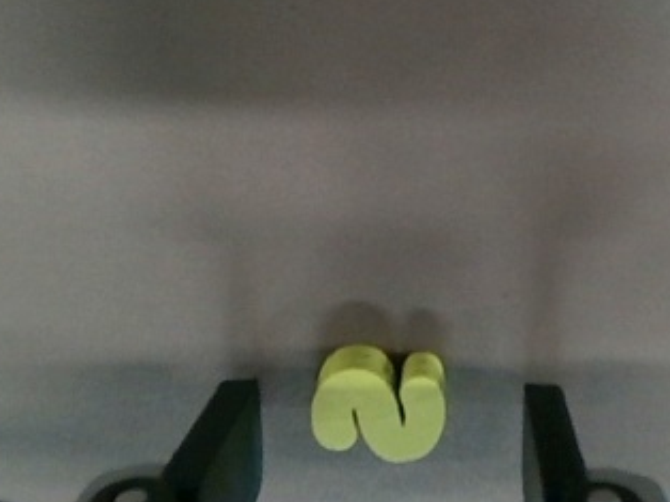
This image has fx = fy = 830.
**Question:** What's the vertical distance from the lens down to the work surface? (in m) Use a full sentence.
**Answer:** The lens's height over the work surface is 0.134 meters.

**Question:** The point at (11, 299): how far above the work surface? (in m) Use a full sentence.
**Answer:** Measured up from the work surface, the point at (11, 299) is at 0.000 meters.

